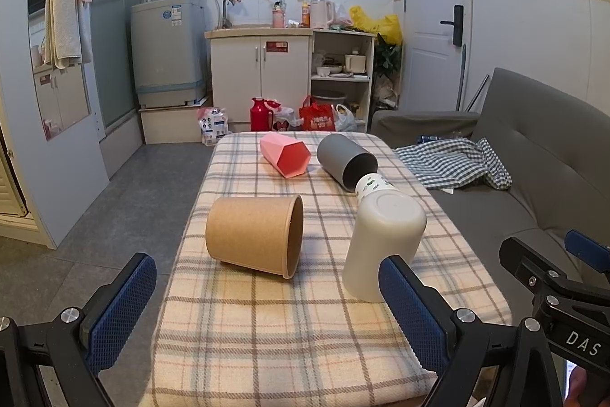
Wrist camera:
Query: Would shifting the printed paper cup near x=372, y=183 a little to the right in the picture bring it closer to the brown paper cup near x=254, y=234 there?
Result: no
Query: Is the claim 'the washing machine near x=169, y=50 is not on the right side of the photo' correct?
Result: yes
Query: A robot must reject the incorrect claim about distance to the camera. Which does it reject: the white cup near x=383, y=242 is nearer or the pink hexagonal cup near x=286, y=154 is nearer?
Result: the pink hexagonal cup is nearer
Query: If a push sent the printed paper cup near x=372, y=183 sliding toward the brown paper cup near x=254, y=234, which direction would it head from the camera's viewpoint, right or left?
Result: left
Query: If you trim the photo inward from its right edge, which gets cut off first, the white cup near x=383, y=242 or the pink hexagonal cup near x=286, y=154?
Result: the white cup
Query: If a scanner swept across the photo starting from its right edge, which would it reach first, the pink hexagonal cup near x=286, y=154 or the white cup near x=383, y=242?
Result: the white cup
